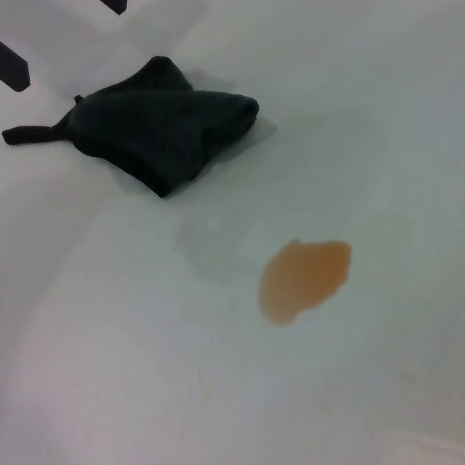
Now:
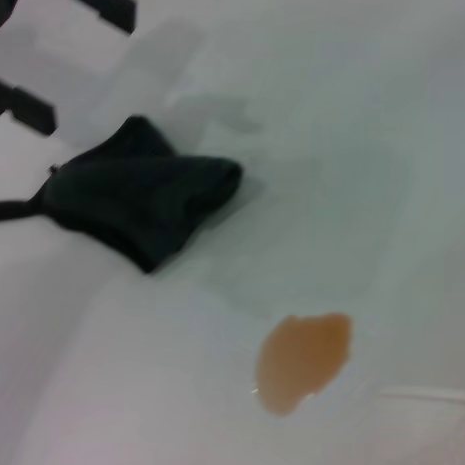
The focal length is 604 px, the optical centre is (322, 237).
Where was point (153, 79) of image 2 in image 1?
[176, 26]
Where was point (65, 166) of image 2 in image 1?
[90, 96]
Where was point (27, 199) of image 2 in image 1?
[52, 125]
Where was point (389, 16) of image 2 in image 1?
out of view
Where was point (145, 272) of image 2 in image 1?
[159, 196]
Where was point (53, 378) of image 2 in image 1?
[68, 284]
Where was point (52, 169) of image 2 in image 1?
[76, 99]
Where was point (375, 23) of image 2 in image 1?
out of view
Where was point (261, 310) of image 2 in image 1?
[267, 235]
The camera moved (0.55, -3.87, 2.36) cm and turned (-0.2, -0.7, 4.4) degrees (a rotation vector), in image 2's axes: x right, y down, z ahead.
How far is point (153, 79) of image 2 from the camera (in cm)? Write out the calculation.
In image 1: (176, 26)
Lens distortion: small
Corrected for the turn = (176, 26) rotated by (0.2, 0.7, -4.4) degrees = (168, 36)
Disparity in y = 36 - 79 = -43 px
Pixels from centre = 36 - 237 = -201 px
Depth = (focal length * move down - pixels from centre * move ahead) / disparity = (604 * (-3.87) - (-201) * 2.36) / (-43) = (-2337.48 - (-474.36)) / (-43) = -1863.12 / (-43) = 43.3 cm
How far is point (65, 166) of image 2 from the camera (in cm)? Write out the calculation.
In image 1: (90, 96)
Lens distortion: small
Corrected for the turn = (90, 96) rotated by (0.2, 0.7, -4.4) degrees = (88, 112)
Disparity in y = 112 - 166 = -54 px
Pixels from centre = 112 - 237 = -125 px
Depth = (focal length * move down - pixels from centre * move ahead) / disparity = (604 * (-3.87) - (-125) * 2.36) / (-54) = (-2337.48 - (-295)) / (-54) = -2042.48 / (-54) = 37.8 cm
